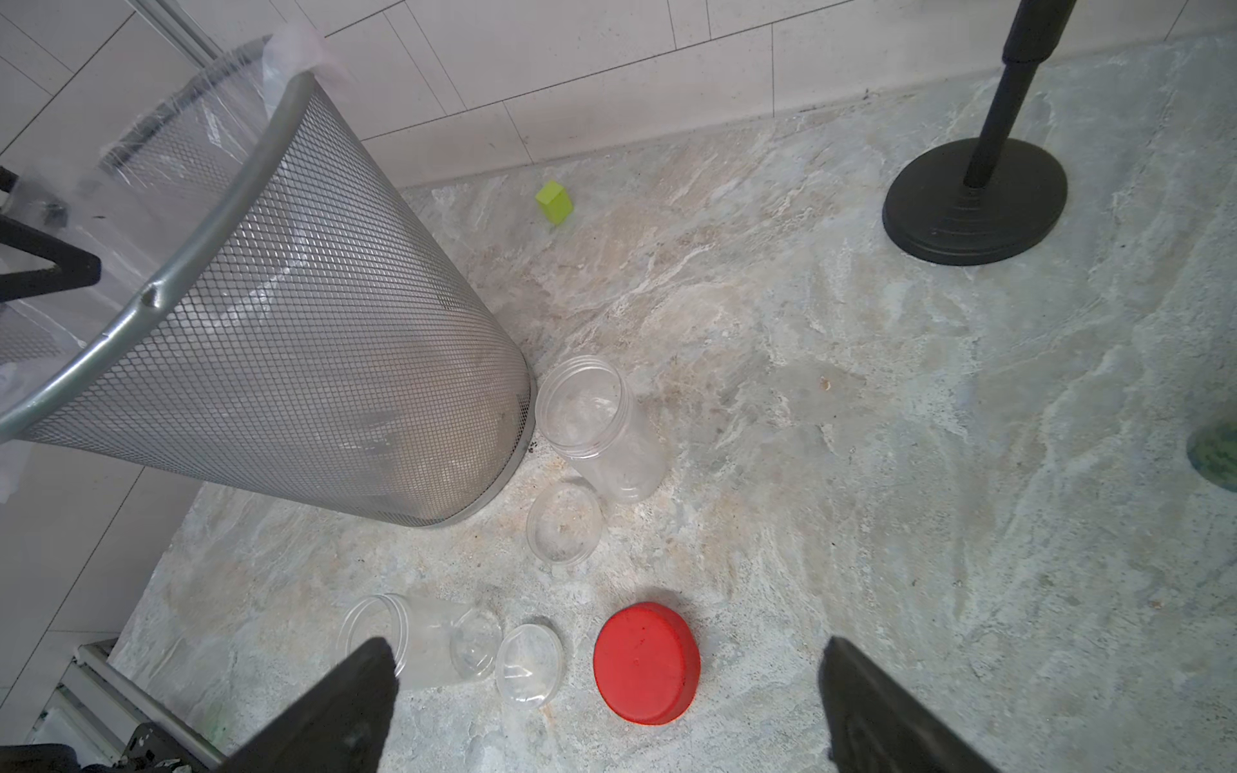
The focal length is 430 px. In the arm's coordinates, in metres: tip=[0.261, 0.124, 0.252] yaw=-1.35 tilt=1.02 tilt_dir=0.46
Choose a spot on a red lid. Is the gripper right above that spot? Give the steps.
Red lid: pixel (646, 656)
Spot straight below the gripper: (733, 668)
Gap right in the image ≈ -0.053 m
Gap up in the image ≈ 0.007 m
Image right, in the arm's axes = (cos(yaw), sin(yaw)) = (cos(-1.35), sin(-1.35)) = (0.219, -0.976)
Image up, in the arm's axes = (-sin(yaw), cos(yaw)) = (0.976, 0.219)
Move = gap right × image right + gap up × image up = -0.053 × (0.219, -0.976) + 0.007 × (0.976, 0.219) = (-0.005, 0.053) m
New position = tip + move = (0.261, 0.124) + (-0.005, 0.053) = (0.256, 0.177) m
Distance to move = √((-0.005)² + 0.053²) = 0.053 m
Lined up (within 0.02 m)? 0.053 ≥ 0.02, so no
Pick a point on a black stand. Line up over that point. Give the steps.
Black stand: pixel (977, 197)
Spot straight below the gripper: (733, 668)
Gap right in the image ≈ 0.230 m
Gap up in the image ≈ 0.301 m
Image right, in the arm's axes = (cos(yaw), sin(yaw)) = (cos(-1.35), sin(-1.35)) = (0.219, -0.976)
Image up, in the arm's axes = (-sin(yaw), cos(yaw)) = (0.976, 0.219)
Move = gap right × image right + gap up × image up = 0.230 × (0.219, -0.976) + 0.301 × (0.976, 0.219) = (0.344, -0.159) m
New position = tip + move = (0.261, 0.124) + (0.344, -0.159) = (0.605, -0.035) m
Distance to move = √(0.344² + (-0.159)²) = 0.379 m
Lined up before the move (within 0.02 m)? 0.379 ≥ 0.02, so no
